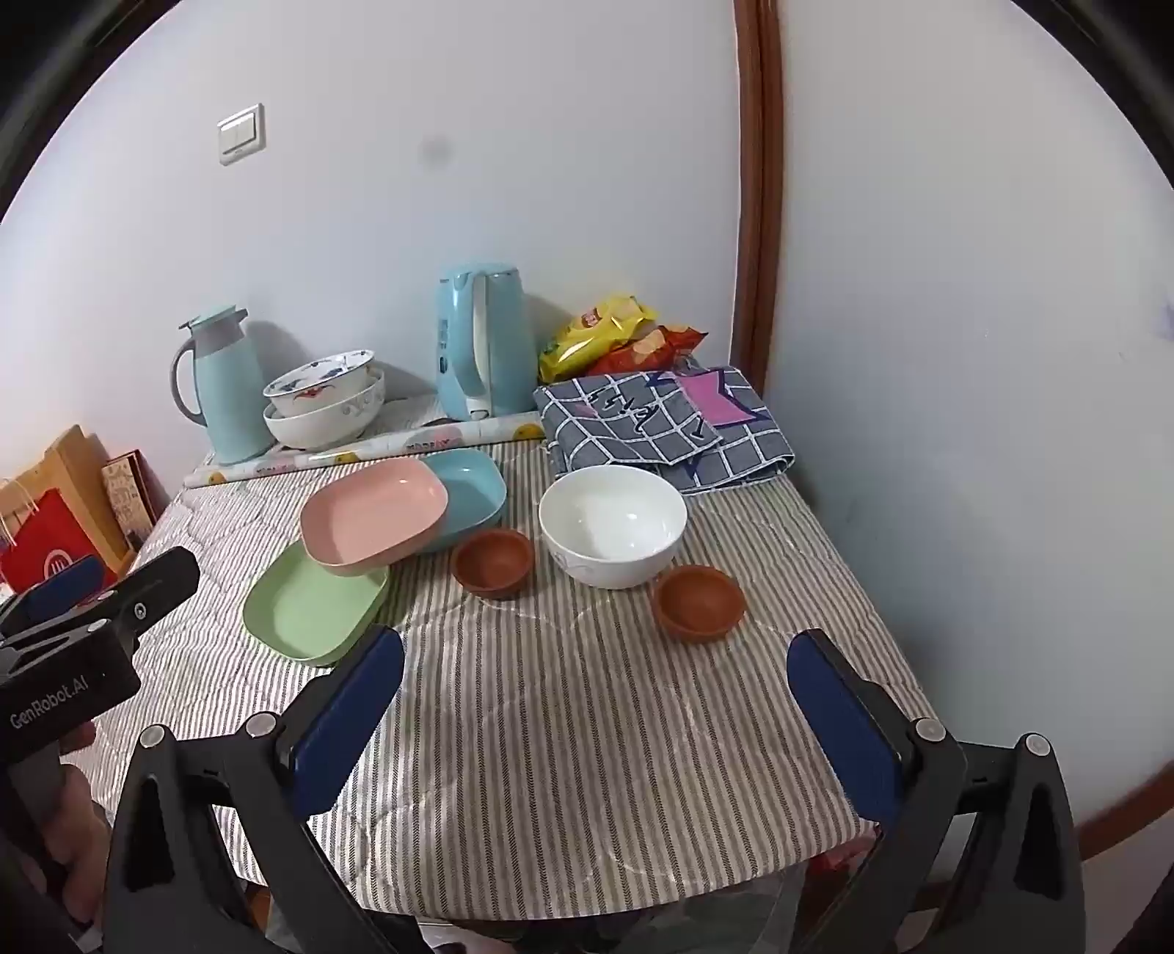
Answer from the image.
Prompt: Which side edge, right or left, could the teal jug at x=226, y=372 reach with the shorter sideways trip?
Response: left

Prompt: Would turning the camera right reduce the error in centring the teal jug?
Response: no

